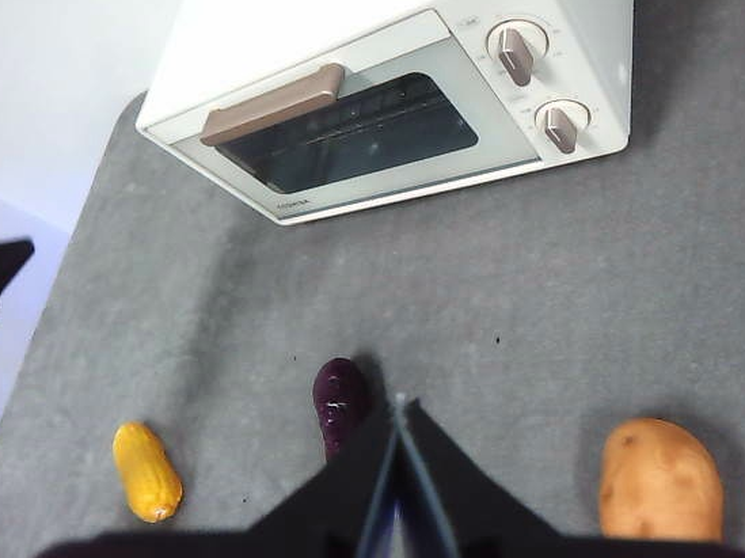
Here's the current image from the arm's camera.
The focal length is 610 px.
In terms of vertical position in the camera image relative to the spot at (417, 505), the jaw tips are further up.
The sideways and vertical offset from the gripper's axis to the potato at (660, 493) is 14 cm to the right and 14 cm down.
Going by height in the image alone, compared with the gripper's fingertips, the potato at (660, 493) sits lower.
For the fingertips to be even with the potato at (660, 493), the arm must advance 15 cm.
